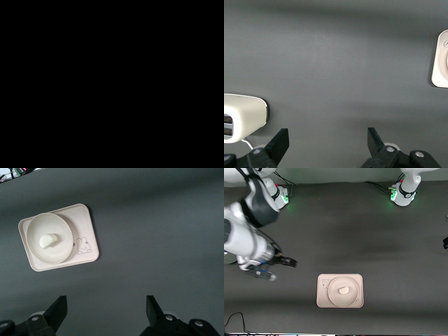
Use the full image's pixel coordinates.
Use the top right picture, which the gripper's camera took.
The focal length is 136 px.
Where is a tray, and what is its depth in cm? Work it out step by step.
Position in the image: (440, 59)
Endpoints: (439, 35), (439, 87)
Span in pixels = 87 - 35 = 52 px
True span ≈ 20.5 cm
Depth = focal length · true span / span in pixels = 136 · 20.5 / 52 = 53.6 cm
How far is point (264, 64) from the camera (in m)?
0.578
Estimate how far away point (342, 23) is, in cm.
54.1
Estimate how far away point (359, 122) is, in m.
0.583
